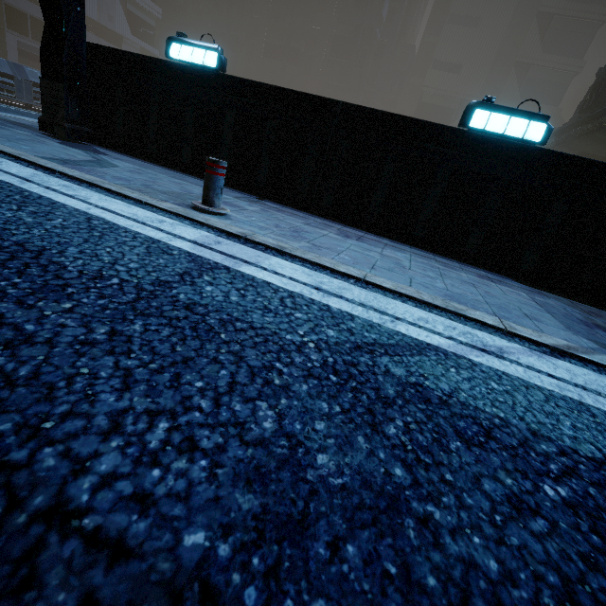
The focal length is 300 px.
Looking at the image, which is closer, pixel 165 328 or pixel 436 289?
pixel 165 328

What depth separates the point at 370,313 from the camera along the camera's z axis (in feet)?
6.89

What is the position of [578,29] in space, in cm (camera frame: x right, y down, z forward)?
(3935, -3908, 4334)

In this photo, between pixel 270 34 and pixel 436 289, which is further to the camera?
pixel 270 34

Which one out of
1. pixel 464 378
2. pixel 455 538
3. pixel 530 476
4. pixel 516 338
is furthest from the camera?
pixel 516 338

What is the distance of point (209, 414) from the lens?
3.19ft

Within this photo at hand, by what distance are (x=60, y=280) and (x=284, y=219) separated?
11.7 feet

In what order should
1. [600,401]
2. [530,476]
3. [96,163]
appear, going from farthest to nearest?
1. [96,163]
2. [600,401]
3. [530,476]

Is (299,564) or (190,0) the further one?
(190,0)

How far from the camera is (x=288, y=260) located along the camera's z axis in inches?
112

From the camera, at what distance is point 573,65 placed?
145 ft

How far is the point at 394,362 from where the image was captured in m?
1.58

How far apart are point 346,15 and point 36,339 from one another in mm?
66149

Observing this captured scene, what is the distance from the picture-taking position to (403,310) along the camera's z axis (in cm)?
235

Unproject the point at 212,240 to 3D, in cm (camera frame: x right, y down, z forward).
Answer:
(-80, -55, 268)

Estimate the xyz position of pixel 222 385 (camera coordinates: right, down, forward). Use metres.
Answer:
(-0.29, 0.30, 1.10)

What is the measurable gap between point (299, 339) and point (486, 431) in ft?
2.95

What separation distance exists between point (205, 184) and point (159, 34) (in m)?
79.5

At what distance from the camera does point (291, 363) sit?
134 centimetres

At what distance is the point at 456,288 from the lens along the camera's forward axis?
11.5 ft

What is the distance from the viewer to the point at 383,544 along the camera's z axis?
2.46ft

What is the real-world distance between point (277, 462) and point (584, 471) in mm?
1245

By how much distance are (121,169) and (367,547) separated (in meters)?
5.84
